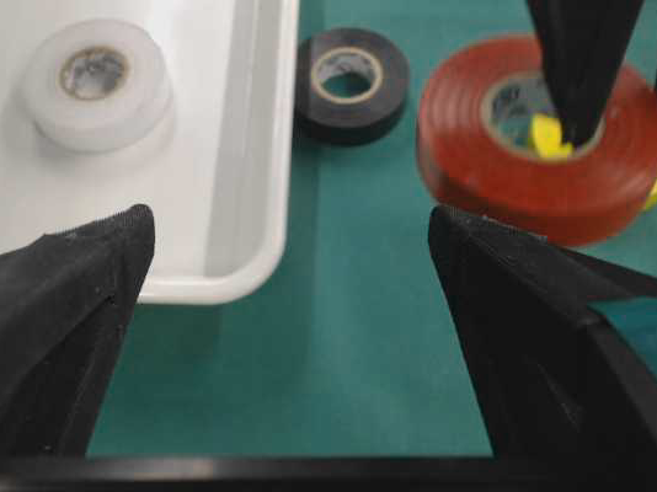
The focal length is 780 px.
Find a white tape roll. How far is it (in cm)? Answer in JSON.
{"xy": [96, 86], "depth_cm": 42.8}
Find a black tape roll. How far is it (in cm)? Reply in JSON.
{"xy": [331, 117], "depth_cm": 40.2}
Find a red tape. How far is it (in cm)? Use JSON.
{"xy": [580, 199], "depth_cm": 20.7}
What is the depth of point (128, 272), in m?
0.147
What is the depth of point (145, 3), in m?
0.471
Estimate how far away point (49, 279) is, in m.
0.111
